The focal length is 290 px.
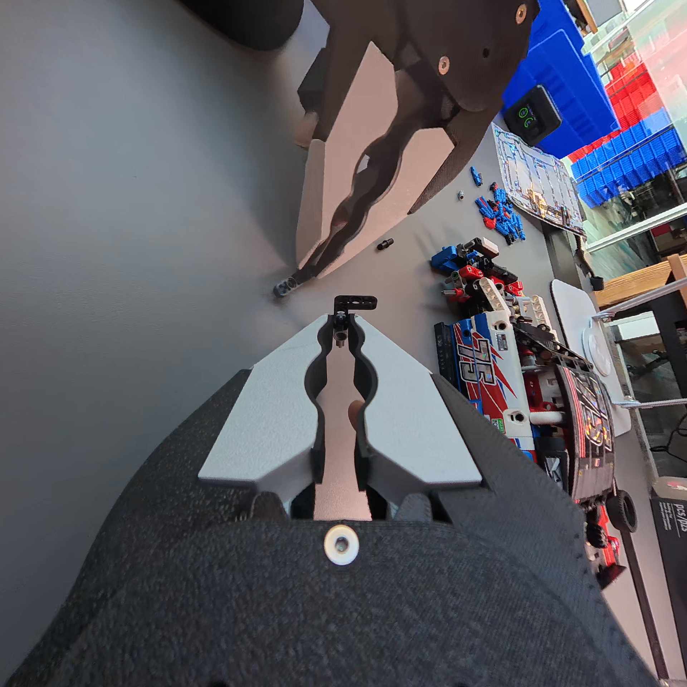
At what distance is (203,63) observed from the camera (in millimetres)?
175

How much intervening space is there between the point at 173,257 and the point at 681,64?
5.540 m

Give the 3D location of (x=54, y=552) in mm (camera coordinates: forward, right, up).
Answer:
(93, -93, -67)

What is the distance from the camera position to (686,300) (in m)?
1.206

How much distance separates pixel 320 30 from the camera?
0.832 feet

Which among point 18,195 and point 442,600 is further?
point 18,195

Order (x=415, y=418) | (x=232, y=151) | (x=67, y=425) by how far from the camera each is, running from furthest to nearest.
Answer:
(x=232, y=151) > (x=67, y=425) > (x=415, y=418)

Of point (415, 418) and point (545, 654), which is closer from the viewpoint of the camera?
point (545, 654)

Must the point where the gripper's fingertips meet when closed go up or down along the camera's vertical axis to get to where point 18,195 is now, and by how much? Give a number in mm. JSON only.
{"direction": "up", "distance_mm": 43}

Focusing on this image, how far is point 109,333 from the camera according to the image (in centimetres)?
11.6

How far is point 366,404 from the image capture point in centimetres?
8.5

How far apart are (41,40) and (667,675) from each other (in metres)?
0.704

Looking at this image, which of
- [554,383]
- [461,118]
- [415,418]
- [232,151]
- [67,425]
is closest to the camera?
[415,418]

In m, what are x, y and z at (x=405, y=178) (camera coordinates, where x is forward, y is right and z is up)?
(0.154, 0.033, 0.088)

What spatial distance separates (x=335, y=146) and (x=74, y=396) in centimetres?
14.8

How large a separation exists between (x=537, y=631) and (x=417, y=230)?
0.863 feet

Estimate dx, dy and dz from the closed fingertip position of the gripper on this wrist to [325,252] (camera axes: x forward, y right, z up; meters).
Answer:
(0.015, -0.010, 0.039)

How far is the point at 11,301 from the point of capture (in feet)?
0.336

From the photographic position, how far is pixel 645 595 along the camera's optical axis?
32.6 cm

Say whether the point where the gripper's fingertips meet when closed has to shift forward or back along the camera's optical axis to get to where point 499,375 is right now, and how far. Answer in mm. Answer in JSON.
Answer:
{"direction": "forward", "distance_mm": 47}

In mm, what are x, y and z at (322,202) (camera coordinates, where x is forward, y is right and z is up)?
(145, -10, 71)

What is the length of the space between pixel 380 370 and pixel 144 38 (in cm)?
22.2

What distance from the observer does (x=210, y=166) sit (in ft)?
0.526

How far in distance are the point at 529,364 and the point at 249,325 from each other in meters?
0.191

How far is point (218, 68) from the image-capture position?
0.591ft

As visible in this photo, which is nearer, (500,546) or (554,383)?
(500,546)

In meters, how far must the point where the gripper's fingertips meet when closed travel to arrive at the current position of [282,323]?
0.035
